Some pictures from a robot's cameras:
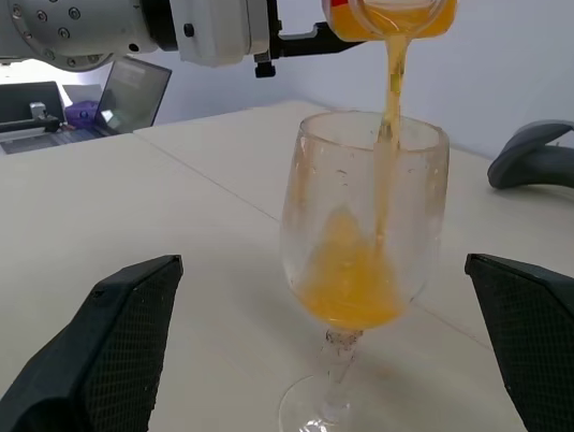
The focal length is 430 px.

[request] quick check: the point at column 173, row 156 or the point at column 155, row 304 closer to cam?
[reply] point at column 155, row 304
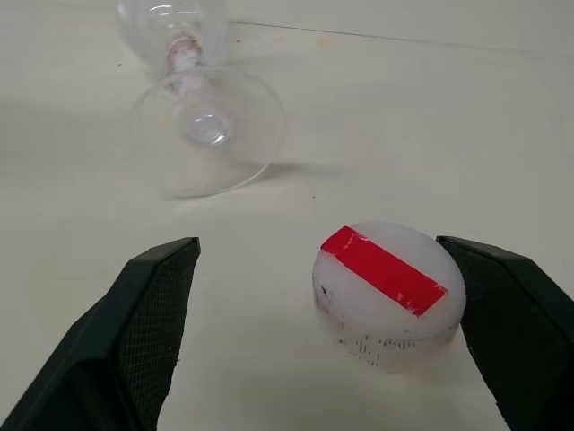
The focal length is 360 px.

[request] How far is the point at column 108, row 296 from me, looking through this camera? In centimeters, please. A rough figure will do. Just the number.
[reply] 7
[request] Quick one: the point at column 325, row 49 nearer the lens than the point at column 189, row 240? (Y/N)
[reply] N
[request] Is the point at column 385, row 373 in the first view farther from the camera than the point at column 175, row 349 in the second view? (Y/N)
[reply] Y
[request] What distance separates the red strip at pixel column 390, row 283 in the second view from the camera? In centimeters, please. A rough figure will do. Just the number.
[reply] 8
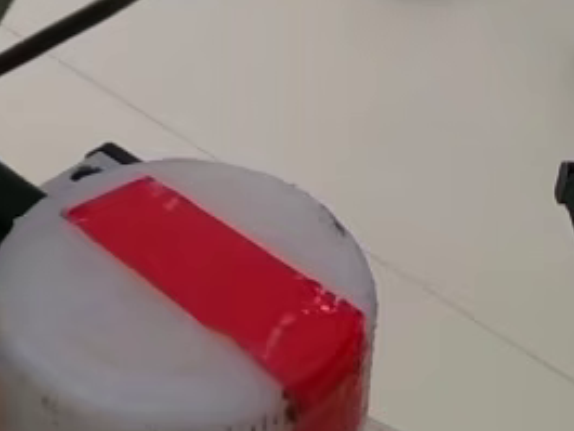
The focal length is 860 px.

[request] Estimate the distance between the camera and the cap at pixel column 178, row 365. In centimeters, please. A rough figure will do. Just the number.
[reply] 8
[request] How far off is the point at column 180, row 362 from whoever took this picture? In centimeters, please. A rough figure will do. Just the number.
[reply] 8
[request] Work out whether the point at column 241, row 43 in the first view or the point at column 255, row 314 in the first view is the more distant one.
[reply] point at column 255, row 314 in the first view
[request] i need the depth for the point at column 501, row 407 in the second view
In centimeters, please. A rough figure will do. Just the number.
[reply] 7
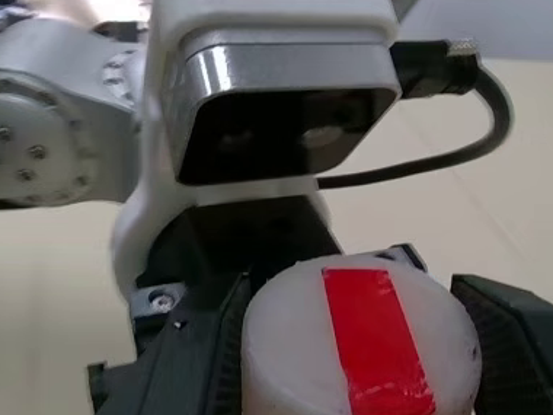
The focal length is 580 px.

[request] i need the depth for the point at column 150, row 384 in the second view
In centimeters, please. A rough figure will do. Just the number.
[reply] 7
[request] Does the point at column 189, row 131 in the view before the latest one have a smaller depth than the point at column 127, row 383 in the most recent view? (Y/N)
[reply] N
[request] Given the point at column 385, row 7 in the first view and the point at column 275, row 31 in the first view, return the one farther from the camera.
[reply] point at column 275, row 31 in the first view
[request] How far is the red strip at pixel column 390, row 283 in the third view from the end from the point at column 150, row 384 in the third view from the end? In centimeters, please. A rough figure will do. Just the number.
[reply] 5
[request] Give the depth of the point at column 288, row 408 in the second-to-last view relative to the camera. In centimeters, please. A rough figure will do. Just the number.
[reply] 8
